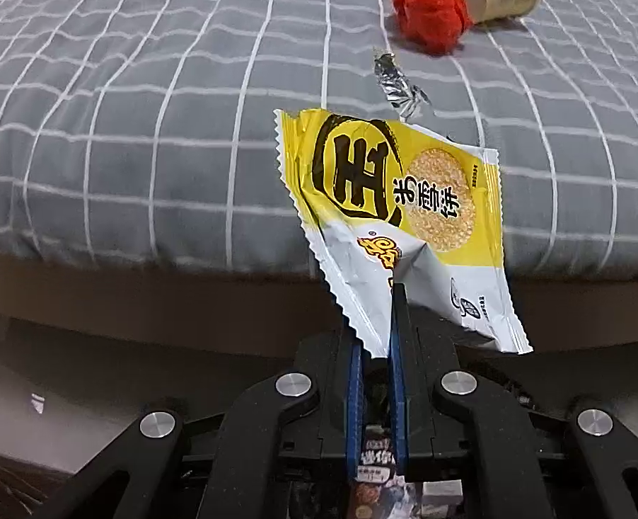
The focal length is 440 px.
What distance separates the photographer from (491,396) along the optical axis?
73mm

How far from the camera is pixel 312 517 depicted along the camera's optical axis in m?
0.37

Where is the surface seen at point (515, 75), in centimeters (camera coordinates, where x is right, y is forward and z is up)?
(14.5, 27.8, 13.5)

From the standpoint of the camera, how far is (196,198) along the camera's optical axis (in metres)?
0.24

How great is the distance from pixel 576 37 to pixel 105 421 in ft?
2.80

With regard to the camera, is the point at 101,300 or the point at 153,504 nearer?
the point at 153,504

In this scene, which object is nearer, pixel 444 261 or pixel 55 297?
pixel 444 261

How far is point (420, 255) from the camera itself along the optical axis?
0.14m

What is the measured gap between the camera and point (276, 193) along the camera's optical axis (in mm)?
241

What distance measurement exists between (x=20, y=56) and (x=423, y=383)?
37.6cm

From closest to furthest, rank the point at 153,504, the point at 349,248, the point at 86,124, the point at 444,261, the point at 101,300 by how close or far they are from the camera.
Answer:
the point at 153,504 → the point at 349,248 → the point at 444,261 → the point at 86,124 → the point at 101,300

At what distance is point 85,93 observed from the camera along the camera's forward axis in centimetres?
25.5

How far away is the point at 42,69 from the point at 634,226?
449 mm

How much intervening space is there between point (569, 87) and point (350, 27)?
183mm

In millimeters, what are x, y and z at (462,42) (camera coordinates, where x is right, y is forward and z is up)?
(116, 311, 177)

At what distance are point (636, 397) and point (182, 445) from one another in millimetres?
882

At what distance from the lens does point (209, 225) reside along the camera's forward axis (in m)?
0.25

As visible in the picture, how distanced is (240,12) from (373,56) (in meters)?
0.12

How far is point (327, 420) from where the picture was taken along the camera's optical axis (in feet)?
0.25

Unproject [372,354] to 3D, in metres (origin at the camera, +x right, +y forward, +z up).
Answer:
(0.012, 0.099, -0.022)

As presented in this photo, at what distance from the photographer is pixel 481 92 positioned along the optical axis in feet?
0.86

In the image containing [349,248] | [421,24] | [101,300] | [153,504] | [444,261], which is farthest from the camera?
[101,300]

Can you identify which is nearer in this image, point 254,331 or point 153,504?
point 153,504
